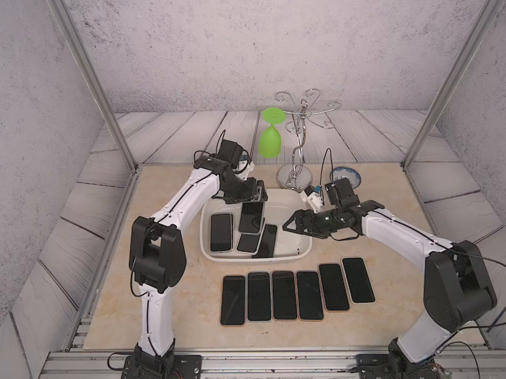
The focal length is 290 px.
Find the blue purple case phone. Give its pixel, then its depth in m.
(359, 282), 0.901 m
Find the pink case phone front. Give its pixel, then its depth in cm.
(308, 305), 84.9 cm
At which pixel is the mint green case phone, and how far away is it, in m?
(222, 230), 0.983 m
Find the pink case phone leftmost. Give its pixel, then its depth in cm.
(264, 250), 95.9 cm
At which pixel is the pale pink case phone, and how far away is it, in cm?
(335, 299), 86.8 cm
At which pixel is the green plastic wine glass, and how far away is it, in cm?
(269, 145), 99.4 cm
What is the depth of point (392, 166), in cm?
124.1
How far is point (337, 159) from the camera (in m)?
1.262
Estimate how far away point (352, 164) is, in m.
1.246
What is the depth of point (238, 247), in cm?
97.0
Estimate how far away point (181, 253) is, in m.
0.556
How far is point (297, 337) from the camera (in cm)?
80.3
